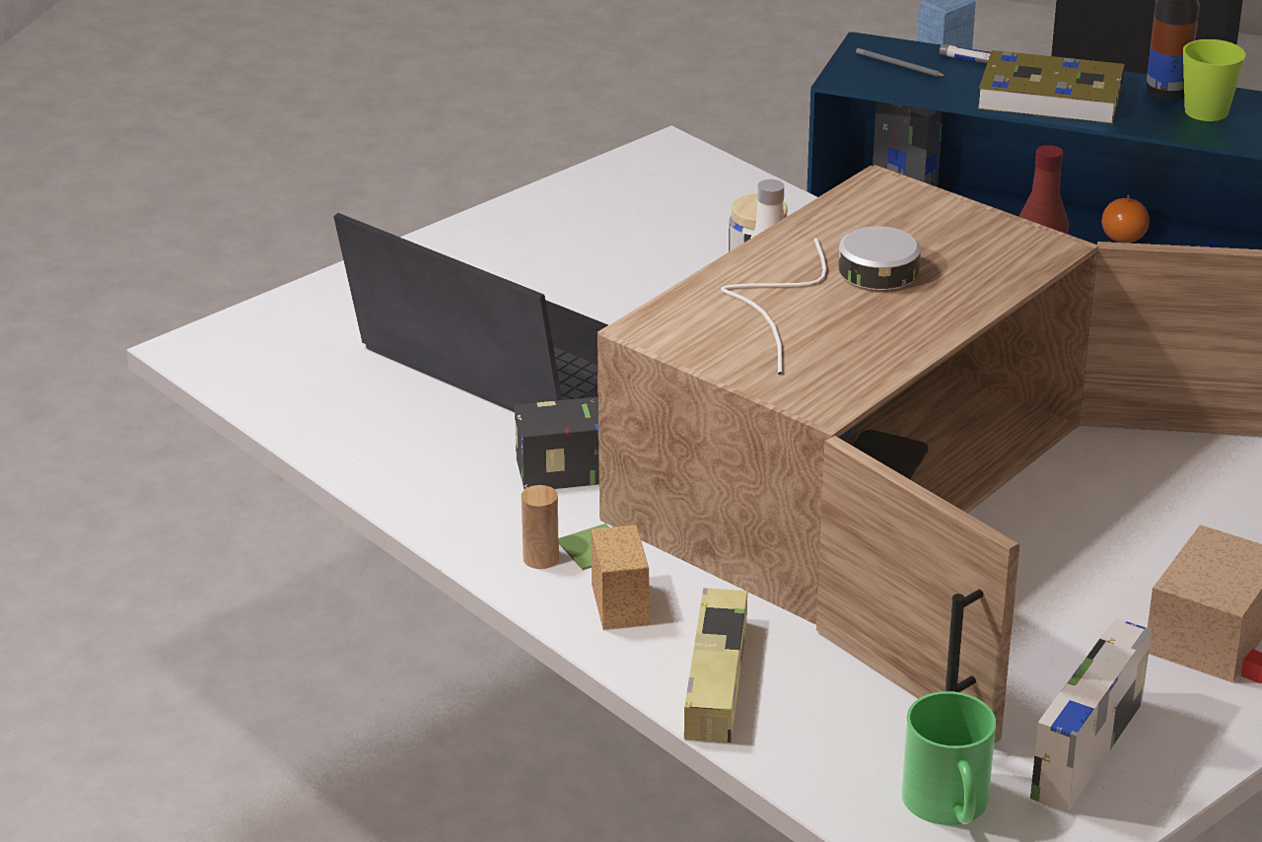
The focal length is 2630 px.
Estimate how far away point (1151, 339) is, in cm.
287.8
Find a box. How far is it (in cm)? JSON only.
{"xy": [716, 666], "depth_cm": 252.5}
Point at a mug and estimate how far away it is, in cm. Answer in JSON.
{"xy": [947, 757], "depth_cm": 235.1}
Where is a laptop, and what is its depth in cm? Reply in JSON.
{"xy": [465, 321], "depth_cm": 292.9}
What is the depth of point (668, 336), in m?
2.67
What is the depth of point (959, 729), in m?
2.43
